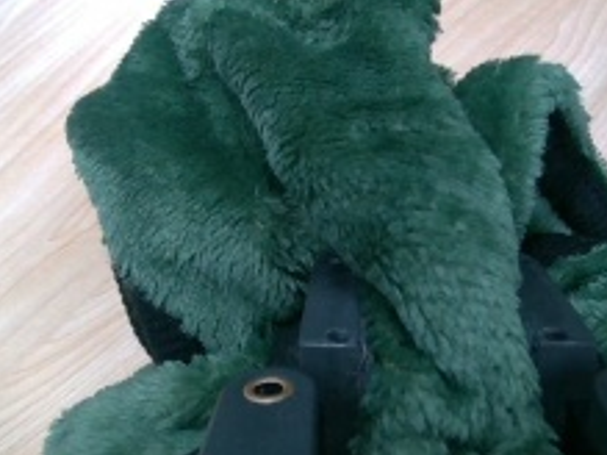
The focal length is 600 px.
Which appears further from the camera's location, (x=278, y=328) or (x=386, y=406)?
(x=278, y=328)

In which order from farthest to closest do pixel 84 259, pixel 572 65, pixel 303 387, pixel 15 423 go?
pixel 572 65 → pixel 84 259 → pixel 15 423 → pixel 303 387

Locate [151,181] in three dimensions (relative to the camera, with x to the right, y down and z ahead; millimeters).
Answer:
(-24, -7, 100)

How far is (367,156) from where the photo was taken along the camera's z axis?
8.8cm

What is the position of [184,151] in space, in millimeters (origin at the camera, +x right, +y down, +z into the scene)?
(-19, -12, 102)

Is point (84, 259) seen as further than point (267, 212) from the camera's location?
Yes

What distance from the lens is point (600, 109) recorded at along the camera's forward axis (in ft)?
1.18

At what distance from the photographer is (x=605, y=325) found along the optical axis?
0.09 meters

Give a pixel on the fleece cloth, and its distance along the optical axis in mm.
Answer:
[356,192], 87 mm

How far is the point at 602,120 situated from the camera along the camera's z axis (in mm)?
356

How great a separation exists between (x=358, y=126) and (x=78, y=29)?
39.8 centimetres

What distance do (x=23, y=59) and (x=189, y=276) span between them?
388 millimetres

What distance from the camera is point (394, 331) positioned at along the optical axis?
0.08 m

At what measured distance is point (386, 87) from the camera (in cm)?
9.5

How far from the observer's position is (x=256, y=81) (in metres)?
0.10

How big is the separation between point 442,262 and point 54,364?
0.962ft

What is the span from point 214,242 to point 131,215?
1.5cm

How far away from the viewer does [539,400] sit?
72mm
